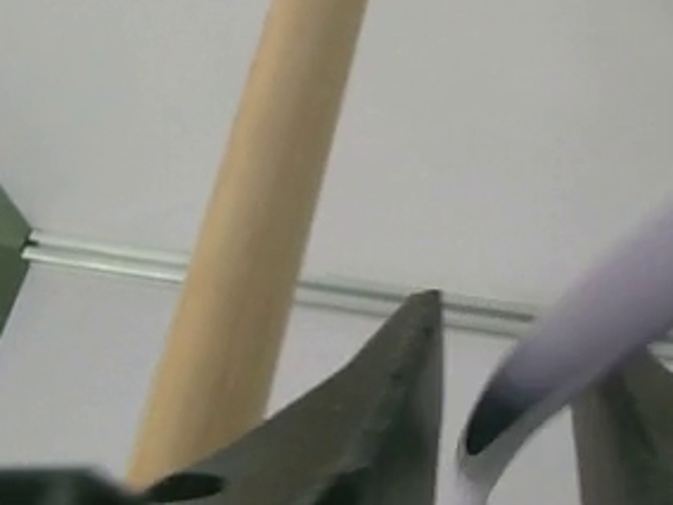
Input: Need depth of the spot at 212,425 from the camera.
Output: About 8.7 inches from the camera.
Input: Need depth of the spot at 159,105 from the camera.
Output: About 30.1 inches from the camera.
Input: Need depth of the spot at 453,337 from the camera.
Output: About 37.8 inches from the camera.
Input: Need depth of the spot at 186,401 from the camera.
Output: About 8.8 inches from the camera.
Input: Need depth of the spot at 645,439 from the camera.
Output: About 3.4 inches from the camera.
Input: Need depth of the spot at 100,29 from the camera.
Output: About 27.2 inches from the camera.
